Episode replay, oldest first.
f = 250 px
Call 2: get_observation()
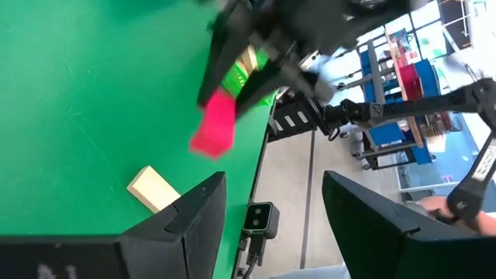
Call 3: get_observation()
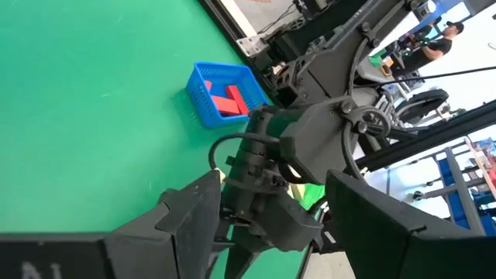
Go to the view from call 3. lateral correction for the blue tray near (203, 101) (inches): left: 3.6
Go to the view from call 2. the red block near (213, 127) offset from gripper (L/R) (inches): left: 1.6
